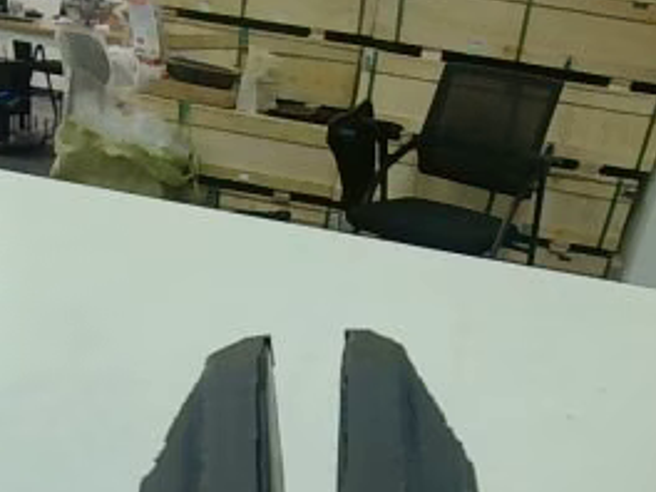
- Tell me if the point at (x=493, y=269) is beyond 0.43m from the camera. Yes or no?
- Yes.
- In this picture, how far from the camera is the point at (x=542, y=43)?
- The depth of the point at (x=542, y=43) is 2.96m.
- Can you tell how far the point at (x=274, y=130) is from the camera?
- From the look of it, the point at (x=274, y=130) is 3.07m from the camera.
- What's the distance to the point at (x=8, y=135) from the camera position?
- The distance from the camera to the point at (x=8, y=135) is 3.75m.
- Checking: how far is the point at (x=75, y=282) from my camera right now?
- The camera sees the point at (x=75, y=282) at a depth of 0.49m.
